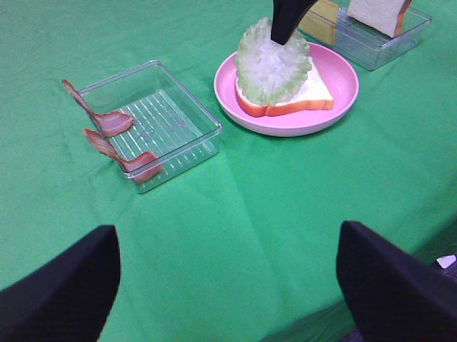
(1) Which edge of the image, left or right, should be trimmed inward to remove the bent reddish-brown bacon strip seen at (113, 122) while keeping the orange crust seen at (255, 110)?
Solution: left
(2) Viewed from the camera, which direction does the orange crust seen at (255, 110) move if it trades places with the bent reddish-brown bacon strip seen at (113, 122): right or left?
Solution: left
